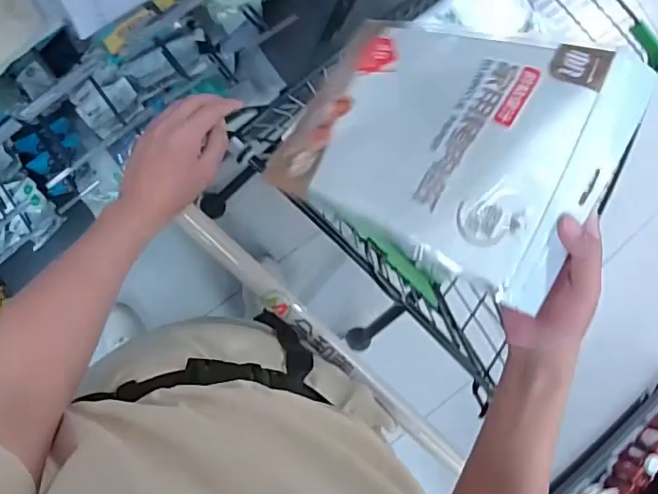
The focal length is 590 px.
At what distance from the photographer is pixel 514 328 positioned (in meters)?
0.442

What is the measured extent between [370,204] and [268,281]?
221mm

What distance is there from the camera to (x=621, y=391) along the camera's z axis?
1764 mm

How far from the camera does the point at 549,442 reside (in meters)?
0.419

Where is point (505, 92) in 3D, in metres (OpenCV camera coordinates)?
(0.129, -0.113, 0.402)

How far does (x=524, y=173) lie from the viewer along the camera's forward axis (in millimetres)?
373

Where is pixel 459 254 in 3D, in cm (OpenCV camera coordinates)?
(8.8, 0.4, 38.7)

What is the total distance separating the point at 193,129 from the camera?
0.532 metres

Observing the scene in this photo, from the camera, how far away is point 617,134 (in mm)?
368

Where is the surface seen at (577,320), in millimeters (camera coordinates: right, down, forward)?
(182, 50, 396)

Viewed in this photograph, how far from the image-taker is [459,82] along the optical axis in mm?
430

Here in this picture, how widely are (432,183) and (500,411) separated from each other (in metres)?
0.191

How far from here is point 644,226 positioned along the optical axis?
1.809 metres

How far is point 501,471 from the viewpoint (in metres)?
0.420

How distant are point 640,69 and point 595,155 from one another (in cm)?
7.7

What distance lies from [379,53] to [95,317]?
328 mm
